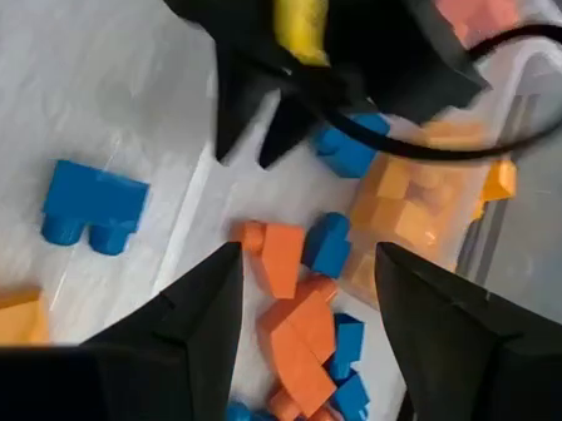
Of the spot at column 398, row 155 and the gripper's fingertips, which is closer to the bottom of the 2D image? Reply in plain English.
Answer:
The gripper's fingertips are closer to the bottom edge than the spot at column 398, row 155.
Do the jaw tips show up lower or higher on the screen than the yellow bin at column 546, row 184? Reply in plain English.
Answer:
The jaw tips are lower in the picture.
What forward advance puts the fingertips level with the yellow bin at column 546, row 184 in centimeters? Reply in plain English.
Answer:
Still 29.7 cm.
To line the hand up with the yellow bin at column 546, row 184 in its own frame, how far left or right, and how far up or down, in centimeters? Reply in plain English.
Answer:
Move the gripper 27.4 cm to the right and 8.1 cm down.
